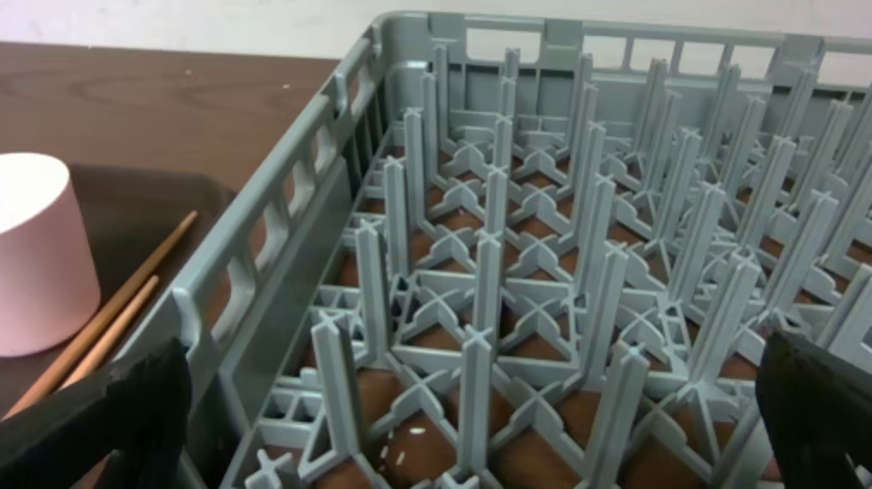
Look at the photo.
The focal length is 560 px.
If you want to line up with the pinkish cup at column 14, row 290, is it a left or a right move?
To reach the pinkish cup at column 14, row 290, the hand has to go left.
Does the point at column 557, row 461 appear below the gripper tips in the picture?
Yes.
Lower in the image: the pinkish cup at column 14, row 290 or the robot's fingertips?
The robot's fingertips are lower in the image.
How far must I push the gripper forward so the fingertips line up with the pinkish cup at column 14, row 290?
Looking down the gripper's axis, the fingertips are behind the pinkish cup at column 14, row 290 by 139 mm.
